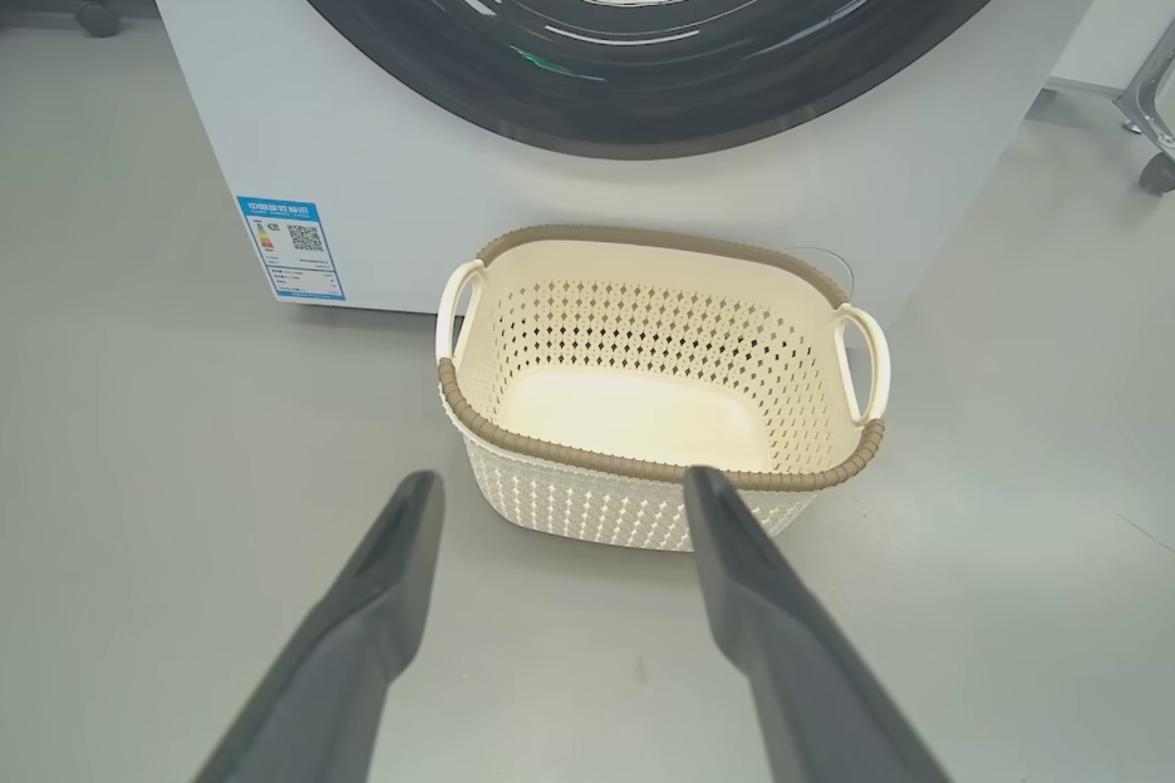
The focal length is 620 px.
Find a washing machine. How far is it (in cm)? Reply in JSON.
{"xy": [751, 90], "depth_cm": 34.9}
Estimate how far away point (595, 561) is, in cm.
43.4
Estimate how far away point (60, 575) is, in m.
0.396
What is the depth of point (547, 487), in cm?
36.1
